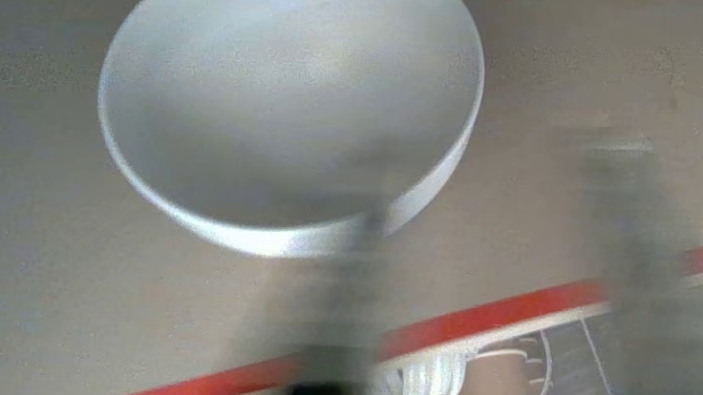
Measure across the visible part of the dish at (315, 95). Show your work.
Physical size ~ 10.8 cm
Endpoints: (97, 95), (482, 95)
Apparent size = 482 - 97 = 385 px
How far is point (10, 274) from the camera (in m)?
0.223
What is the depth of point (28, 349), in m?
0.210
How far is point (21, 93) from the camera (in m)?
0.262
